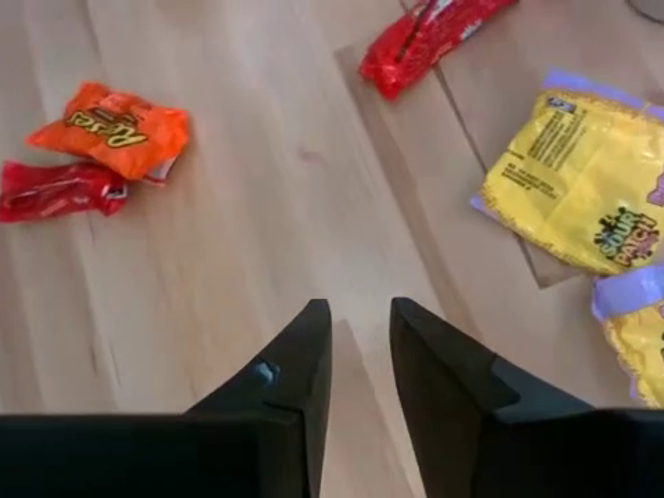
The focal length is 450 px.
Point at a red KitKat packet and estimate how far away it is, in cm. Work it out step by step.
Pixel: (46, 192)
Endpoints: (60, 166), (60, 215)
Size in pixels = 215 - 166 = 49 px
True size ~ 2.7 cm
Depth = focal length * true size / size in pixels = 450 * 2.7 / 49 = 24.8 cm
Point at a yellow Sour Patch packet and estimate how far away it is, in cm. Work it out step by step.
Pixel: (605, 165)
Endpoints: (554, 255), (645, 103)
Size in pixels = sqrt((645 - 554)**2 + (255 - 103)**2) = 177 px
True size ~ 7.6 cm
Depth = focal length * true size / size in pixels = 450 * 7.6 / 177 = 19.3 cm
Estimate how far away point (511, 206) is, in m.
0.205
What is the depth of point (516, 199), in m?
0.204
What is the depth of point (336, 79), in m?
0.240
